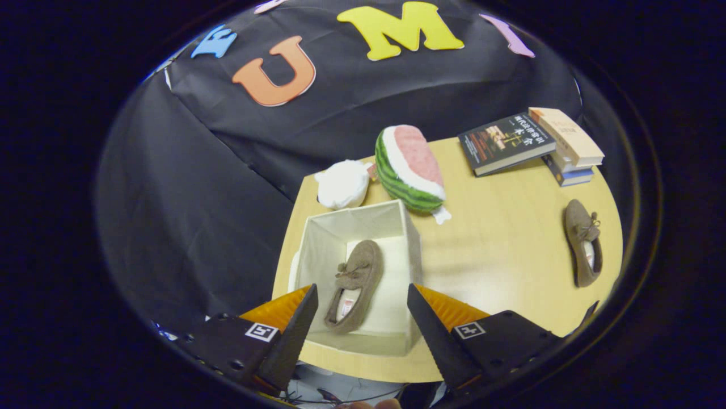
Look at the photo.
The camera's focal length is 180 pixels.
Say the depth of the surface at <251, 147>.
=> ~70.4 cm
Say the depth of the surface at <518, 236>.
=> ~30.2 cm
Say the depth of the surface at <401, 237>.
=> ~40.8 cm
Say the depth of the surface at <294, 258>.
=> ~51.6 cm
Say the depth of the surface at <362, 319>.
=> ~32.9 cm
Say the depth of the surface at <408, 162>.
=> ~39.4 cm
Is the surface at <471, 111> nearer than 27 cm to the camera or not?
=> no
